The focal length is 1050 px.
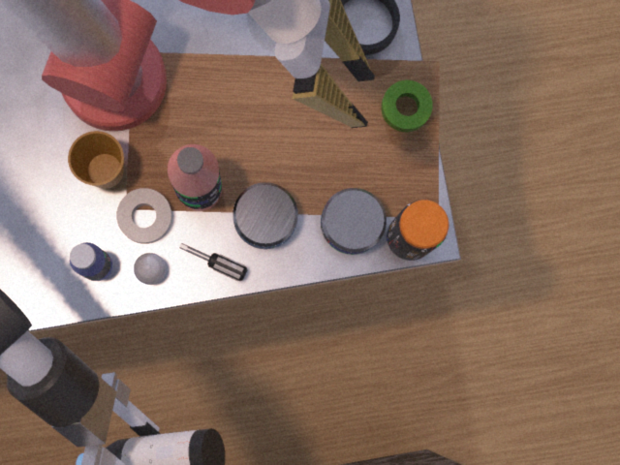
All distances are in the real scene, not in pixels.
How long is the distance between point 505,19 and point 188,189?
114.5 cm

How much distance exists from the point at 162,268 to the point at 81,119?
22.9 centimetres

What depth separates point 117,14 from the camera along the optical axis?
1226 mm

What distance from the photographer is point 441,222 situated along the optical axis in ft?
4.17

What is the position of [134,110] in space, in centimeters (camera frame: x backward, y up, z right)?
(-136.5, 15.9, -23.0)

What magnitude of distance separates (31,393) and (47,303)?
0.45 m

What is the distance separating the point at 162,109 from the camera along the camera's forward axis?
140.3cm

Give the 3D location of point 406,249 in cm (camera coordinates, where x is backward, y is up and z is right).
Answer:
(-130.6, -2.1, 12.0)

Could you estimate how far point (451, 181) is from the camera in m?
2.12

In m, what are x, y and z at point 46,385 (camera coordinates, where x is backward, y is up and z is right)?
(-0.926, -0.136, -0.234)

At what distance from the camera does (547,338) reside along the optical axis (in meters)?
2.09

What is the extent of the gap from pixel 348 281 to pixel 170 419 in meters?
0.44

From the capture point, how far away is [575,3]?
2.19m

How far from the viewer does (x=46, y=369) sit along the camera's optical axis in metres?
0.93

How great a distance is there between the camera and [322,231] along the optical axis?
138.0 cm

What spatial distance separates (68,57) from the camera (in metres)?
1.18

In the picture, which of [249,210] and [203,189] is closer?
[203,189]

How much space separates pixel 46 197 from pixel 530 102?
1135 millimetres

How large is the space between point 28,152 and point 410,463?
2.890 ft
